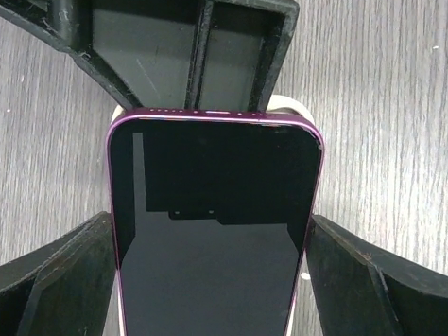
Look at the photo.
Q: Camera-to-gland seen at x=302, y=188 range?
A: I can't see the gland here.
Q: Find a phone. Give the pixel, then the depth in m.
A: x=210, y=260, 0.137 meters
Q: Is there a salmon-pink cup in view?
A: no
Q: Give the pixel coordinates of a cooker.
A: I'd need a view that shows the cooker, and this one doesn't.
